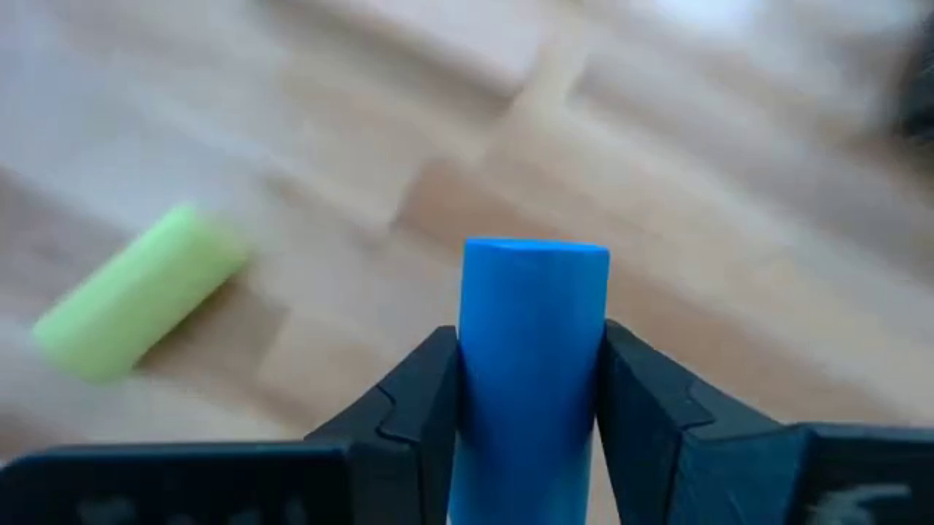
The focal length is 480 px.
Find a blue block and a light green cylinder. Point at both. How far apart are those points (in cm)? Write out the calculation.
Blue block: pixel (533, 315), depth ≈ 8.7 cm
Light green cylinder: pixel (139, 292), depth ≈ 15.5 cm
Difference in the image plane ≈ 12.2 cm
Depth difference = 15.5 − 8.7 = 6.8 cm
Distance = √(difference in the image plane² + depth difference²) = √(12.2² + 6.8²) = 14.0 cm
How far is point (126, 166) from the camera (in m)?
0.18
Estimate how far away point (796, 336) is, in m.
0.22
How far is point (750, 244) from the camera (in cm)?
22.2
